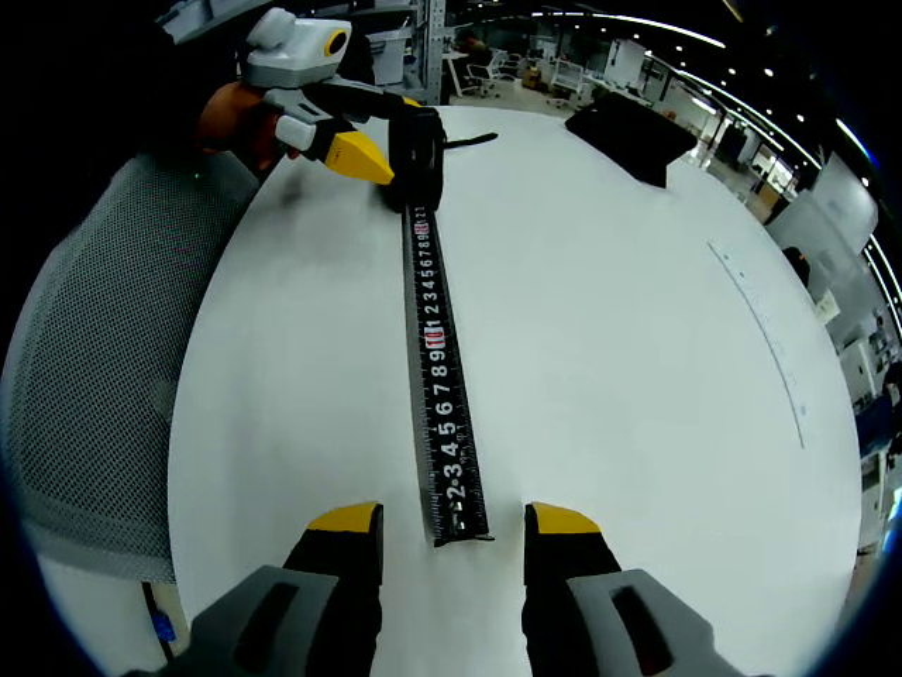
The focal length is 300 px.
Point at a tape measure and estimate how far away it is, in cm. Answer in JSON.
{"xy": [443, 429], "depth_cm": 13.6}
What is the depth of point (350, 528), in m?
0.081
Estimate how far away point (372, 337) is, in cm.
17.1
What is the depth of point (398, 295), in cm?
18.7
